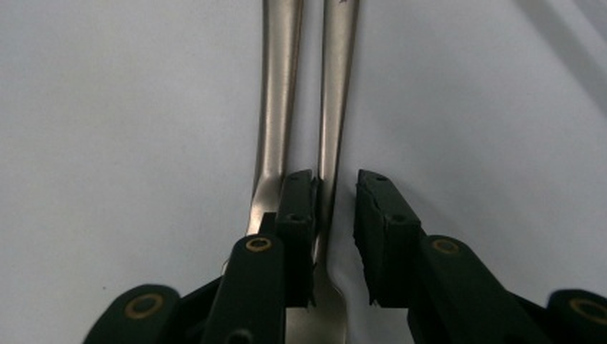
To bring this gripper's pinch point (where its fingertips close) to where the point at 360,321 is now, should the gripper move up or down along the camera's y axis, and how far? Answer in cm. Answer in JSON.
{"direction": "down", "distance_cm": 4.6}

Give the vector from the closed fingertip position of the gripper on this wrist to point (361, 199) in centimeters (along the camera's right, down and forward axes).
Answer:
(0.7, 0.1, -2.9)

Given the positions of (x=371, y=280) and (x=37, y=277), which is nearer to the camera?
(x=371, y=280)

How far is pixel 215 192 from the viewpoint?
0.11 m

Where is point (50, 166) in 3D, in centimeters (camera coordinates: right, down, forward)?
(-9.0, -0.2, 11.0)

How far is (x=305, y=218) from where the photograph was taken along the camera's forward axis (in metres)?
0.07

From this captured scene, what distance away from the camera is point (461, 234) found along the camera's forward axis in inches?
4.25

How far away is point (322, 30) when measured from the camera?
0.11m

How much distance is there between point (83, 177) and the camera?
110 mm

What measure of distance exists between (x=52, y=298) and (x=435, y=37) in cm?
16.4

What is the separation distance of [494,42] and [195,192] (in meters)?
0.12

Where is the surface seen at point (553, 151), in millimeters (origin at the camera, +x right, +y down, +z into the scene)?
(86, -7, 107)

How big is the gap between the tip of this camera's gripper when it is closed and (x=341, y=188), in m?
0.006

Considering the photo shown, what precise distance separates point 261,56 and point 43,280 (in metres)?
0.11

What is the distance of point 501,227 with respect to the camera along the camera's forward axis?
0.11 m

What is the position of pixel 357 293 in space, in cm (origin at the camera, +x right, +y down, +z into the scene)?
(1.9, 4.2, 10.9)

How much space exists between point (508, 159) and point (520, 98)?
0.071 ft

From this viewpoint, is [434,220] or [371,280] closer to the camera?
[371,280]

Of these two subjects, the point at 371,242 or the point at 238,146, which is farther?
the point at 238,146

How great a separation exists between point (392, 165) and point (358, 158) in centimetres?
1.2

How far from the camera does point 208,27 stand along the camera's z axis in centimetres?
10.7

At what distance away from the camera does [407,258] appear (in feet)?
0.22

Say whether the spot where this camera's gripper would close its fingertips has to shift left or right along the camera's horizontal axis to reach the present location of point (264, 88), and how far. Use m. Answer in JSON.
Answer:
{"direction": "left", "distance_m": 0.022}

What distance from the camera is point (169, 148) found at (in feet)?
0.36

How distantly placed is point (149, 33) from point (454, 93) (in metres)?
0.11
